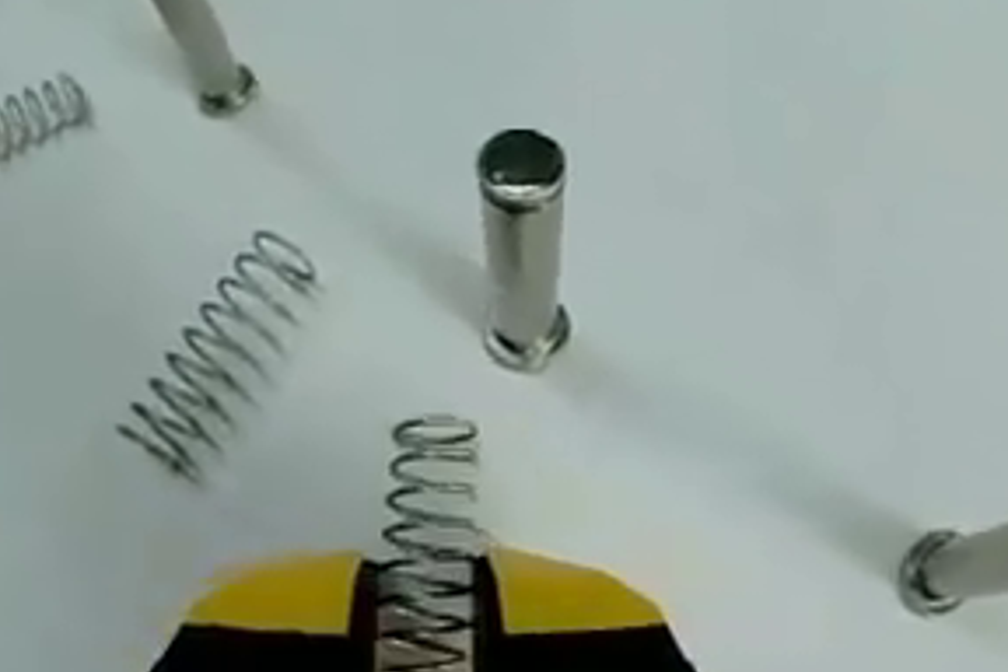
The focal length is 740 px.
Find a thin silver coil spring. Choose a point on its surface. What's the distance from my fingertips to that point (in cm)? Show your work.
Where the fingertips would meet: pixel (420, 578), depth ≈ 12.5 cm
Thin silver coil spring: pixel (222, 355), depth ≈ 15.1 cm
Ahead = object depth - fingertip depth = 15.1 - 12.5 = 2.6 cm
Right of the fingertips ≈ -4.1 cm
Down from the fingertips ≈ -3.7 cm
Straight-line distance = √(ahead² + right² + down²) = √(2.6² + (-4.1)² + (-3.7)²) = 6.1 cm
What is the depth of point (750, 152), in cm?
15.4
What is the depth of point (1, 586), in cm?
13.0
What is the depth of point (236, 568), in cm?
12.7
